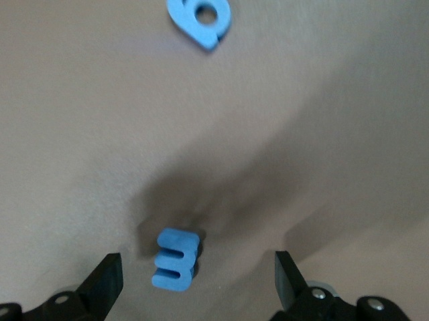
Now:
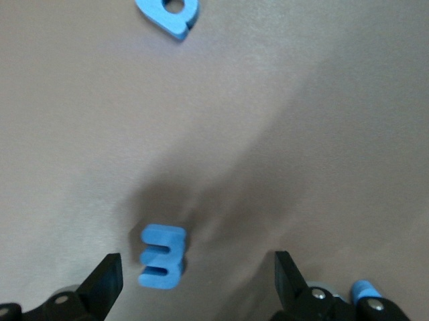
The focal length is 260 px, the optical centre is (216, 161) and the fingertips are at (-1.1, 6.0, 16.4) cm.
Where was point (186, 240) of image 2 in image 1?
[200, 246]
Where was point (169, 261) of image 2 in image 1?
[183, 265]
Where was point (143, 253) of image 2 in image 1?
[157, 255]
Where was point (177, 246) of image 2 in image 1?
[190, 251]
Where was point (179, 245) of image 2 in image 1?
[193, 250]
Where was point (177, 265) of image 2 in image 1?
[189, 269]
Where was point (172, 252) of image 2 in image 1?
[186, 257]
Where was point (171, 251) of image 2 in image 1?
[185, 256]
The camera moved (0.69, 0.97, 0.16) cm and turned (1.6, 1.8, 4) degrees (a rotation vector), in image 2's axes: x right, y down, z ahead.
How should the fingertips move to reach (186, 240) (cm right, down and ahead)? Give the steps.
Match in image 1: (200, 246)
Lens distortion: small
Corrected for the turn = (200, 246) rotated by (-1.6, -1.8, -4) degrees = (198, 256)
Parallax in y = 256 - 240 = 16 px
Pixels from centre = 256 - 161 = 95 px
Depth = (focal length · move down - pixels from centre · move ahead) / parallax = (260 · 0.97 - 95 · 0.16) / 16 = (252.2 - 15.2) / 16 = 237 / 16 = 14.8 cm
Right of the camera = (x - centre x) · depth / focal length = (186 - 216) · 14.8 / 260 = -1.7 cm
Down from the camera = (y - centre y) · depth / focal length = (240 - 161) · 14.8 / 260 = 4.5 cm
Offset = (right, down, depth) - fingertips = (-1.7, 4.5, 14.8) - (-1.1, 6.0, 16.4) = (-0.6, -1.5, -1.6) cm
Is that point where the fingertips would close? maybe
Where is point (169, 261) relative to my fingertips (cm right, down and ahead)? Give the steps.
Match in image 1: (183, 265)
Lens distortion: small
Corrected for the turn = (183, 265) rotated by (-1.6, -1.8, -4) degrees = (182, 276)
Parallax in y = 276 - 261 = 15 px
Pixels from centre = 276 - 161 = 115 px
Depth = (focal length · move down - pixels from centre · move ahead) / parallax = (260 · 0.97 - 115 · 0.16) / 15 = (252.2 - 18.4) / 15 = 233.8 / 15 = 15.6 cm
Right of the camera = (x - centre x) · depth / focal length = (169 - 216) · 15.6 / 260 = -2.8 cm
Down from the camera = (y - centre y) · depth / focal length = (261 - 161) · 15.6 / 260 = 6.0 cm
Offset = (right, down, depth) - fingertips = (-2.8, 6.0, 15.6) - (-1.1, 6.0, 16.4) = (-1.7, 0.0, -0.8) cm
Is that point where the fingertips would close? yes
